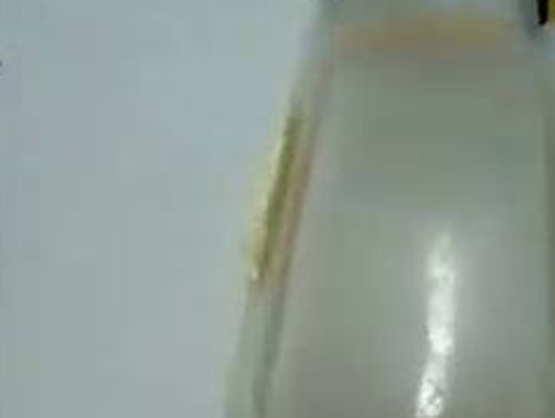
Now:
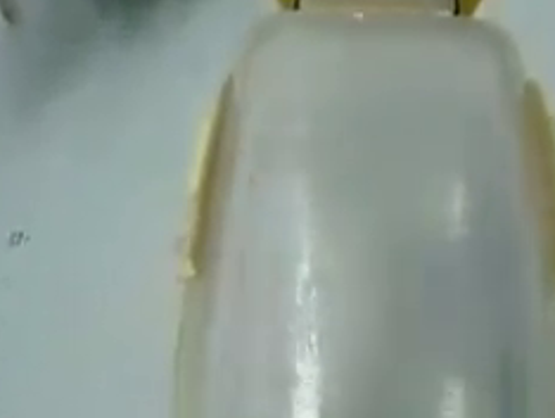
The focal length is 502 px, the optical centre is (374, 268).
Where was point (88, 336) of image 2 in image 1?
out of view
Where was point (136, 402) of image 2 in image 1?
out of view
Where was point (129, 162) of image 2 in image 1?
out of view
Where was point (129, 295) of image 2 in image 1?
out of view
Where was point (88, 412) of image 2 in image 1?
out of view
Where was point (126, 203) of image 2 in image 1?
out of view
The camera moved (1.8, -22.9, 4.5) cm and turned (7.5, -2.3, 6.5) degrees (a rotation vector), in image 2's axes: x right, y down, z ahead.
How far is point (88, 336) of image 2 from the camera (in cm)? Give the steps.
Match in image 1: out of view, so can't triangulate
Estimated depth ~ 26.3 cm
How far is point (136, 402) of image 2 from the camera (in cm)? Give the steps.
Match in image 1: out of view, so can't triangulate
Estimated depth ~ 23.9 cm
